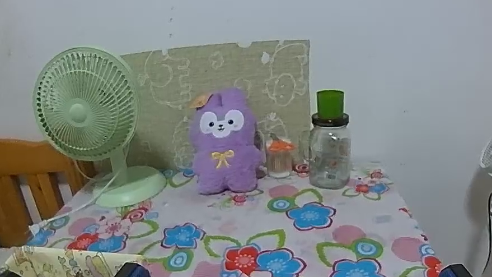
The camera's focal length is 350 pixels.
Operator: Shifting the green desk fan which way, right or left in the camera view, would widen the horizontal gap between it and the purple plush toy? Return JSON.
Robot: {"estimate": "left"}
Operator: Suppose the purple plush toy and the green desk fan swapped spots. In the image, which side of the green desk fan would the purple plush toy then be on: right or left? Return JSON.
Robot: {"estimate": "left"}
